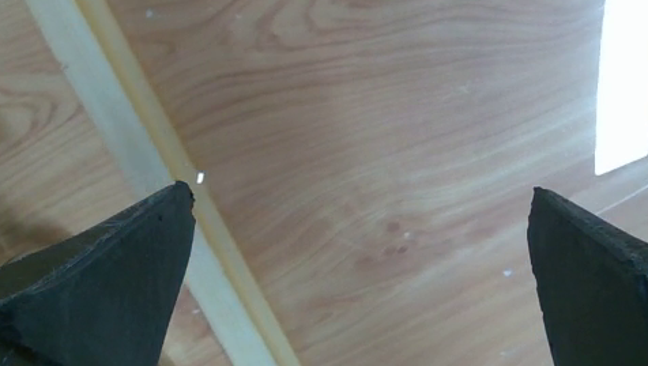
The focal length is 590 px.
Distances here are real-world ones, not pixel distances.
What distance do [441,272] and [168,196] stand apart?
0.15 meters

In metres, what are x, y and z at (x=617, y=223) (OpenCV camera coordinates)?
(0.134, 0.019, 0.262)

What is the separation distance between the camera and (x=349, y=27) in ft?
0.73

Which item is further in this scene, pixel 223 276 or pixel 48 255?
pixel 223 276

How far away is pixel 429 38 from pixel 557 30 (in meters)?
0.06

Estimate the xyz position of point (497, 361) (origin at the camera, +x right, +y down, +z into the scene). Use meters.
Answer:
(0.080, 0.082, 0.274)

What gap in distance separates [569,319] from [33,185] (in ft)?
0.63

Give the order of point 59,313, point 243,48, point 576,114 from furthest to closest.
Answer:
point 576,114 → point 243,48 → point 59,313

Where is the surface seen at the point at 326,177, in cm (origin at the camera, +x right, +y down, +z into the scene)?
(0.1, -0.3, 24.0)

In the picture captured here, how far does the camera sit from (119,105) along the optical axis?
0.729 ft

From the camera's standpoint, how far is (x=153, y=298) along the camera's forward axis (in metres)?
0.13

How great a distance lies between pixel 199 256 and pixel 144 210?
0.396ft

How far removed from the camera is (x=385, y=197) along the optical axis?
24.5 centimetres

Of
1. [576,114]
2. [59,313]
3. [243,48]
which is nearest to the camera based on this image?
[59,313]

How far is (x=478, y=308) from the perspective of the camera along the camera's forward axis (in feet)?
0.87

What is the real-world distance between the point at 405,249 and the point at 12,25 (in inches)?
6.80

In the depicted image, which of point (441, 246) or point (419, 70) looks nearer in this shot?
point (419, 70)

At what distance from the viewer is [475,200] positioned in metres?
0.25

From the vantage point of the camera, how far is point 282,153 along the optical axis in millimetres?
235

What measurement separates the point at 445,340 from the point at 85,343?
0.20m

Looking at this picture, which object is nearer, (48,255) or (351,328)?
(48,255)

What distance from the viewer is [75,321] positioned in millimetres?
93

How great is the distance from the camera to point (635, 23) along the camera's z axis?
0.24m
